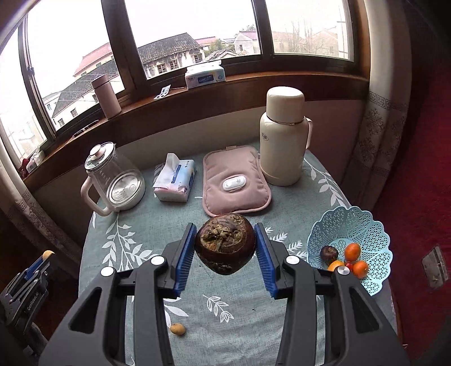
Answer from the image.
Between the dark brown fruit @ x=224, y=245 and the tissue pack @ x=172, y=184, the tinier object in reality is the dark brown fruit.
For the blue lattice basket @ x=340, y=226 to be centred across the width of the image, it must move to the left.
the depth move for the dark brown fruit @ x=224, y=245 to reach the tissue pack @ x=172, y=184, relative to the camera, is farther
Measured against the tissue pack @ x=172, y=184, the blue lattice basket @ x=340, y=226 falls to the right in the image.
Horizontal move in the image needed to bring the blue lattice basket @ x=340, y=226 to the dark brown fruit @ x=224, y=245: left.
Vertical direction in the photo, the dark brown fruit @ x=224, y=245 to the tissue pack @ x=172, y=184: up.
